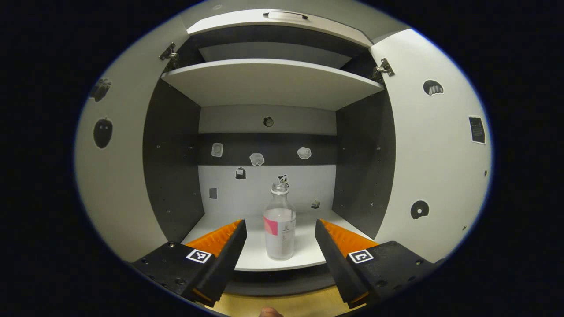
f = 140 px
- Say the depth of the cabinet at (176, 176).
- 27.5 cm.
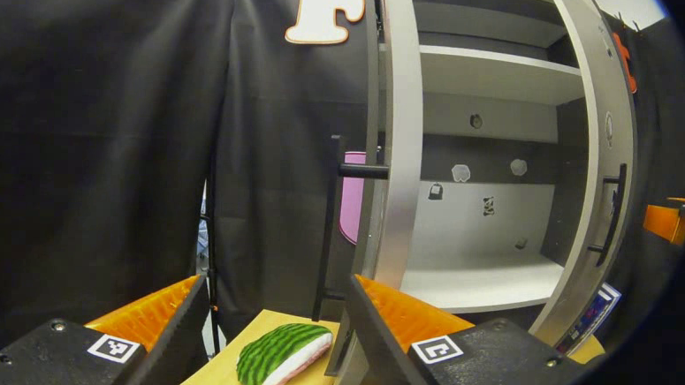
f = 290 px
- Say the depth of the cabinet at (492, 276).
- 55.2 cm.
